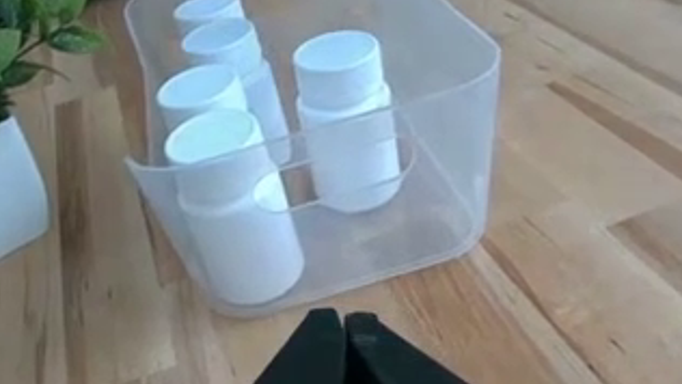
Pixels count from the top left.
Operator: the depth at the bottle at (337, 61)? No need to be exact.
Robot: 0.28m.
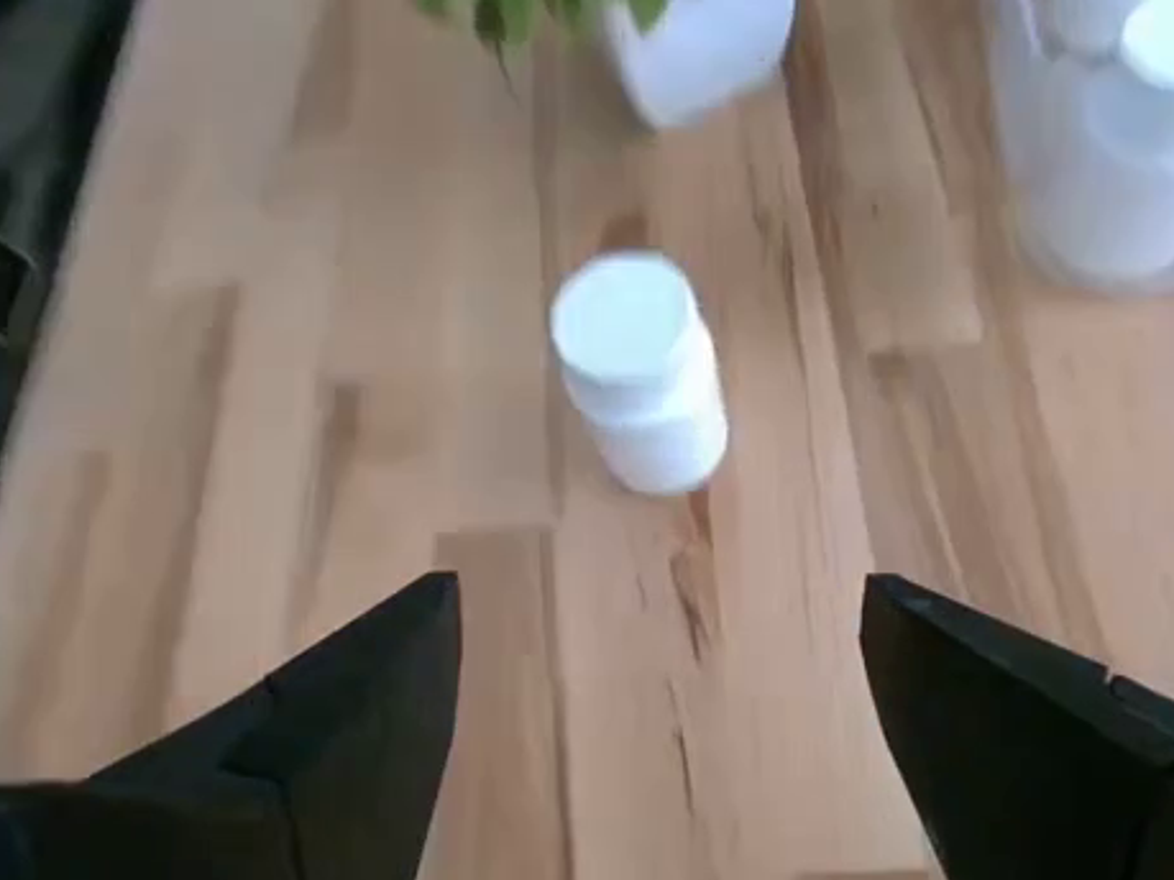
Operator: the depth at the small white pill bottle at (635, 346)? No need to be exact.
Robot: 0.20m.
